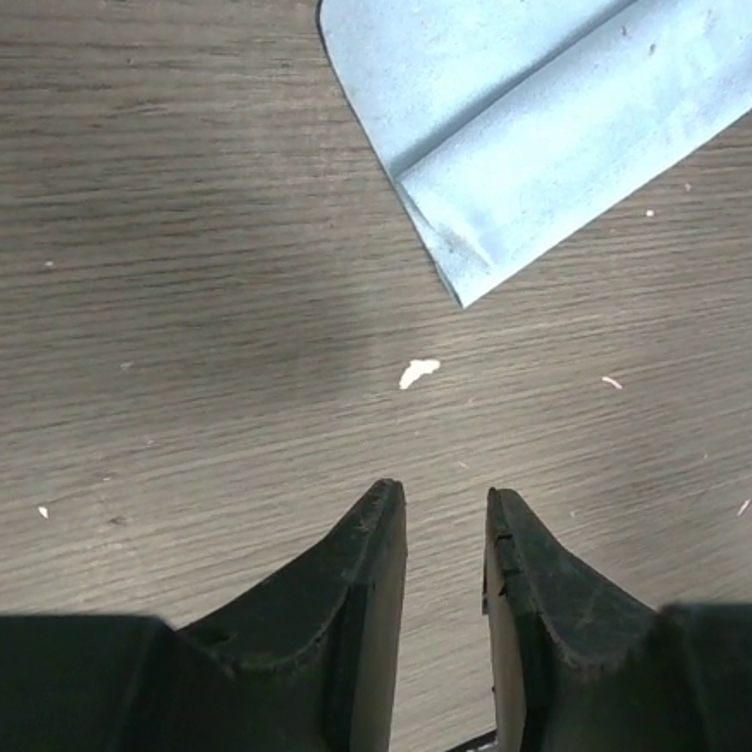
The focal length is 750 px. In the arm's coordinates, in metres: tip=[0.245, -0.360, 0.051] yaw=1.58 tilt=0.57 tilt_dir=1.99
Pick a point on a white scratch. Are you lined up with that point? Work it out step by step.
White scratch: pixel (420, 367)
Spot straight below the gripper: (368, 409)
Error right in the picture: about 0.013 m
Error up in the picture: about 0.008 m
Picture right, in the arm's axes = (cos(yaw), sin(yaw)) = (cos(1.58), sin(1.58)) = (-0.009, 1.000)
Picture up, in the arm's axes = (-sin(yaw), cos(yaw)) = (-1.000, -0.009)
Move = error right * picture right + error up * picture up = 0.013 * (-0.009, 1.000) + 0.008 * (-1.000, -0.009) = (-0.008, 0.013) m
Goal = tip + move = (0.245, -0.360) + (-0.008, 0.013) = (0.237, -0.347) m
Length of the move = sqrt((-0.008)^2 + 0.013^2) = 0.015 m
Lined up (within 0.02 m)? 0.015 < 0.02, so yes
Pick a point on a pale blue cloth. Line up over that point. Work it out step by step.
Pale blue cloth: pixel (532, 100)
Spot straight below the gripper: (368, 409)
Error right in the picture: about 0.038 m
Error up in the picture: about 0.065 m
Picture right, in the arm's axes = (cos(yaw), sin(yaw)) = (cos(1.58), sin(1.58)) = (-0.009, 1.000)
Picture up, in the arm's axes = (-sin(yaw), cos(yaw)) = (-1.000, -0.009)
Move = error right * picture right + error up * picture up = 0.038 * (-0.009, 1.000) + 0.065 * (-1.000, -0.009) = (-0.065, 0.037) m
Goal = tip + move = (0.245, -0.360) + (-0.065, 0.037) = (0.180, -0.323) m
Length of the move = sqrt((-0.065)^2 + 0.037^2) = 0.075 m
Lined up before moving (within 0.02 m)? 0.075 >= 0.02, so no
